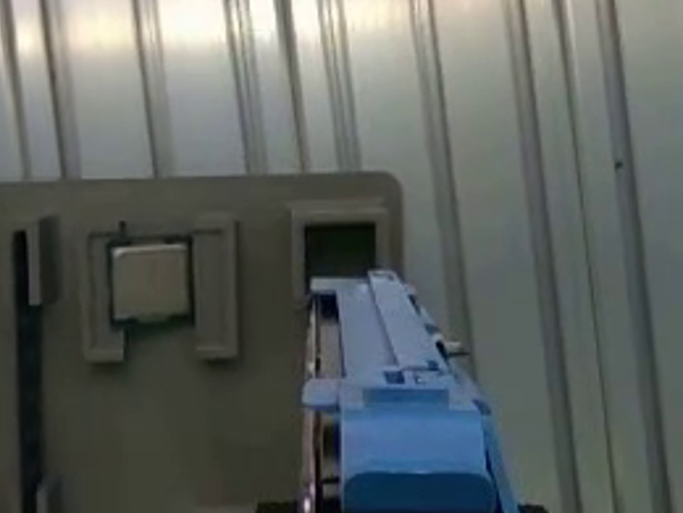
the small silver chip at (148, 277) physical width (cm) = 3.3
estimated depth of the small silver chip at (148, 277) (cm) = 43.3
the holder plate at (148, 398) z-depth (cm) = 44.4
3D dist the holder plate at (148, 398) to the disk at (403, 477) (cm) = 34.2
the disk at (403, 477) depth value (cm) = 12.0
